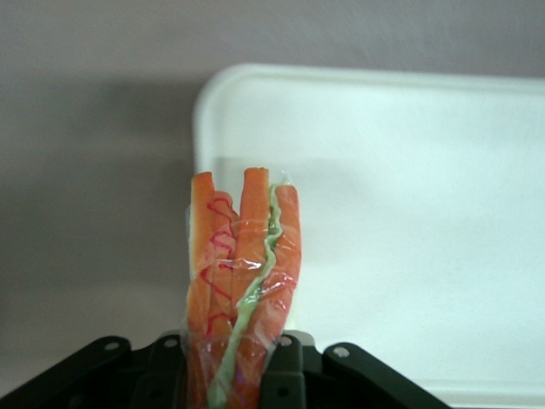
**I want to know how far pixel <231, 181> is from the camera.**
225 millimetres

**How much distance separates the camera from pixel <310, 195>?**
230 millimetres

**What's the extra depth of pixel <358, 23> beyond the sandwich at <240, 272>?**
69 millimetres

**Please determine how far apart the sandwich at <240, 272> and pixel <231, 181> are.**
110 millimetres

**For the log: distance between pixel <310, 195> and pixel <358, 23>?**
106 millimetres

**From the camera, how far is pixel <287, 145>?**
217 millimetres

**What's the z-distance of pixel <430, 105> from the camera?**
209 millimetres

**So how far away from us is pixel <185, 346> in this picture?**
113 millimetres

